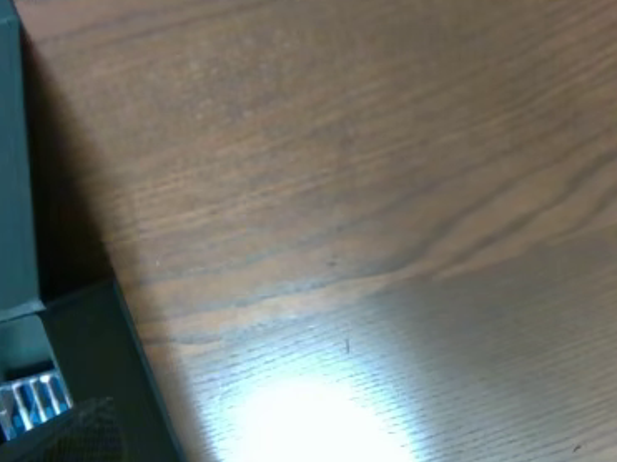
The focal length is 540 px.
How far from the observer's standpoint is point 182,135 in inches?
13.62

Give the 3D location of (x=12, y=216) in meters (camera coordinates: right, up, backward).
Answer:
(-0.151, 0.007, -0.298)

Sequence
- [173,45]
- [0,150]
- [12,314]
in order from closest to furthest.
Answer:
[12,314] < [0,150] < [173,45]

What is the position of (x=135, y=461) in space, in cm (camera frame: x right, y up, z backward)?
(-9.9, -13.4, -32.3)

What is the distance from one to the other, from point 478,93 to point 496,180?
5.5 centimetres

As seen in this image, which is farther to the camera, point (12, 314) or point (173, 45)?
point (173, 45)

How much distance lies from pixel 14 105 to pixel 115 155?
5.8 cm

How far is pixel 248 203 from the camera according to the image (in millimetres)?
347

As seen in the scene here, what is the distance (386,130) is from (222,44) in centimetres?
11.2

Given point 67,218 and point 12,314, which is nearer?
point 12,314

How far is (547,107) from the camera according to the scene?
32.2 cm

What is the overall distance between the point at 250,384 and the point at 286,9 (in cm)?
23.8

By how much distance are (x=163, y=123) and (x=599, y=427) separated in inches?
13.72

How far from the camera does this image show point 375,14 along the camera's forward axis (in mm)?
326

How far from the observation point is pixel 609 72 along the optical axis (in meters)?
0.316

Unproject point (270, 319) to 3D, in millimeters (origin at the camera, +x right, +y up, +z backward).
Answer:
(-23, -58, -354)

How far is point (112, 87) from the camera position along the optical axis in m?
0.347

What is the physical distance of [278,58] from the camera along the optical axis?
1.099 feet

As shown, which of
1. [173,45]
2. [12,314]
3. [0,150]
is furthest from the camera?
[173,45]

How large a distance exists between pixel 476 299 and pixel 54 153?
0.922 ft

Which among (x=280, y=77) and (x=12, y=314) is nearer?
(x=12, y=314)

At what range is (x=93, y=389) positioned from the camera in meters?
0.305

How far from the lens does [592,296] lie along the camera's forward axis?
33.2cm
